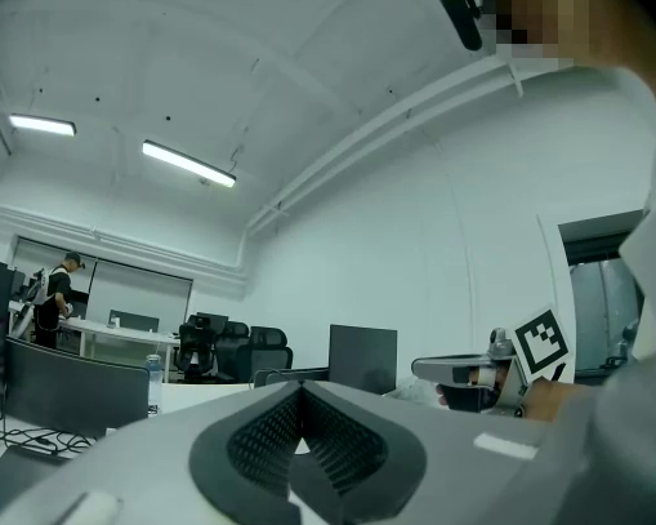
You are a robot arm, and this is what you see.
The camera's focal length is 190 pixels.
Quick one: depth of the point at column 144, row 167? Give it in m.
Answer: 2.21 m.
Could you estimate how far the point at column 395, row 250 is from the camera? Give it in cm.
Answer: 162 cm.
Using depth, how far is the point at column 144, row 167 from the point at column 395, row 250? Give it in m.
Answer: 3.83 m.
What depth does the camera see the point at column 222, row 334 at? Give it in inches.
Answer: 70 in.
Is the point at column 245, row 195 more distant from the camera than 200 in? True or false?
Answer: False.
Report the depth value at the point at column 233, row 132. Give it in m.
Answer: 2.11 m.
